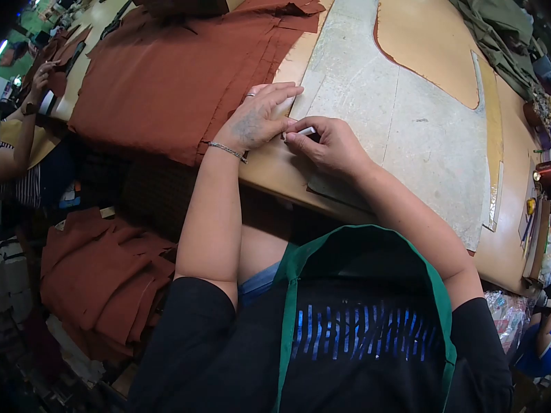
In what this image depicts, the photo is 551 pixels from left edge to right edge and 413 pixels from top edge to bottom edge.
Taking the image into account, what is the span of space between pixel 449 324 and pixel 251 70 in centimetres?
42.6

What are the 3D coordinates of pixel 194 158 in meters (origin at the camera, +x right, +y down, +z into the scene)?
(-0.122, -0.073, 0.298)

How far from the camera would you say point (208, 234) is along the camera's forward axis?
0.246 metres

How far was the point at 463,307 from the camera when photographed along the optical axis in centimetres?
14.9

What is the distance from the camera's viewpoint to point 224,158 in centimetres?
24.4

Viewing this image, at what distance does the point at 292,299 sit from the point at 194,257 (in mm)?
134

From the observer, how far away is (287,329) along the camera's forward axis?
0.151m

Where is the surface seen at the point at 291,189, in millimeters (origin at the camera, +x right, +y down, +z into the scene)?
(22, -24, 293)

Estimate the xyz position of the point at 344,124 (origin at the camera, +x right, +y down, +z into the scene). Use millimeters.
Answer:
(80, -96, 225)

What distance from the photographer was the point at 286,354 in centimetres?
13.2

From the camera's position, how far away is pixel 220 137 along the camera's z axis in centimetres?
24.7

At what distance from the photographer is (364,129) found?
0.927 feet

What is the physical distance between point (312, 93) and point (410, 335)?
0.334 metres

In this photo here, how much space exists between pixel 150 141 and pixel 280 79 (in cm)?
23.5

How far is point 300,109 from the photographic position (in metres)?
0.290

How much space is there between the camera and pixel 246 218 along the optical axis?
168.6 cm
